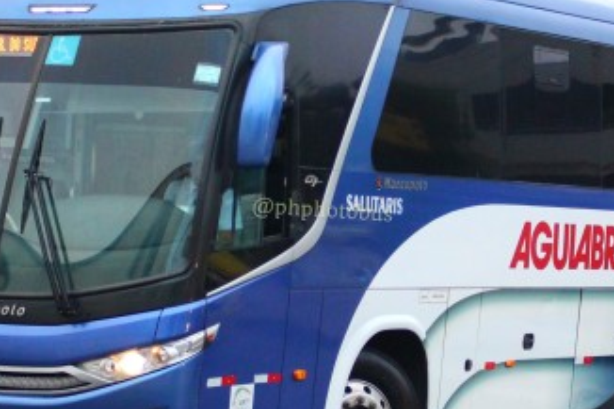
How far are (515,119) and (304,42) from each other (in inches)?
99.1

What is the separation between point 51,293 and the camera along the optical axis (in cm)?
1118

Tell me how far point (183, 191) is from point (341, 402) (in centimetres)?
194

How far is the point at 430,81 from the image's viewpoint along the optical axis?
1318 cm

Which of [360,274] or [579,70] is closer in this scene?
[360,274]

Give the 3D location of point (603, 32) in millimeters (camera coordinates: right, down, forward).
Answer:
(2326, -1344, 15375)

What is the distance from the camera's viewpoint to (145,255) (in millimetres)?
11239

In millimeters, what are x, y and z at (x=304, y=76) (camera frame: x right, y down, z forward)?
(-17, -786, 12083)

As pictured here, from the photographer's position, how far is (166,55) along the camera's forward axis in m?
11.6

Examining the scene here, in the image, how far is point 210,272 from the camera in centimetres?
1133

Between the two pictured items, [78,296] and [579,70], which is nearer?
[78,296]

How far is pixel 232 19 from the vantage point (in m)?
11.6

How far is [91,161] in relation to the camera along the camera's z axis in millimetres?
11438

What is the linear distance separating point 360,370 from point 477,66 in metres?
2.42

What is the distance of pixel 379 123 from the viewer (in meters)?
12.7

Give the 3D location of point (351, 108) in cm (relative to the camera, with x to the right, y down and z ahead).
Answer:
(28, -61, 1240)

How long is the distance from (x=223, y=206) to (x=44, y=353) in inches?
52.5

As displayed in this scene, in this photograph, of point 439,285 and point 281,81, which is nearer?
point 281,81

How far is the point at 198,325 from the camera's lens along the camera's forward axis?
11196 millimetres

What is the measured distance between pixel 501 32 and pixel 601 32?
162cm

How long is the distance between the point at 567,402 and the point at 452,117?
2.77 m
